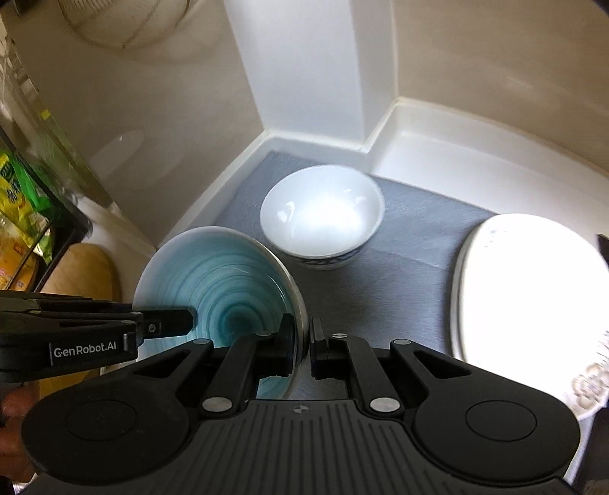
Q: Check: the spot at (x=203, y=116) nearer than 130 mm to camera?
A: nope
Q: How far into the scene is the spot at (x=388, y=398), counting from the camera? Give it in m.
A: 0.057 m
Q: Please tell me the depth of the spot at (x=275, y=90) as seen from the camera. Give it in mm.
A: 320 mm
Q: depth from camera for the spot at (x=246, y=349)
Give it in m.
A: 0.084 m
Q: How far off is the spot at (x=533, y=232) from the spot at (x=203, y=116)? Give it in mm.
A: 407 mm
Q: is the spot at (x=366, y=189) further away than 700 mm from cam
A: nope
